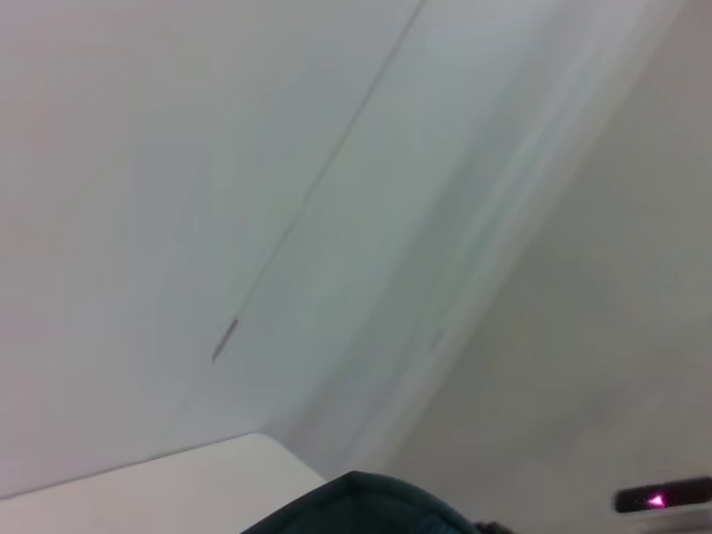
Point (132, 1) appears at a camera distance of 0.35 meters.
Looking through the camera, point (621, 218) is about 1.55 meters away.
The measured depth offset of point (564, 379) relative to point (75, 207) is 1.17 meters.
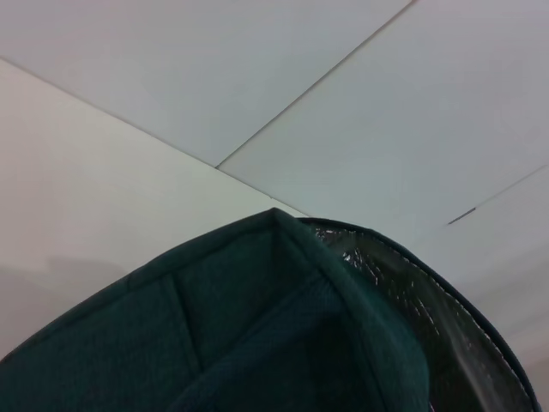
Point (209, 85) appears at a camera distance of 0.46 meters.
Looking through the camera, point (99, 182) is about 0.41 meters away.
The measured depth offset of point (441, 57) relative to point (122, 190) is 0.07 meters.
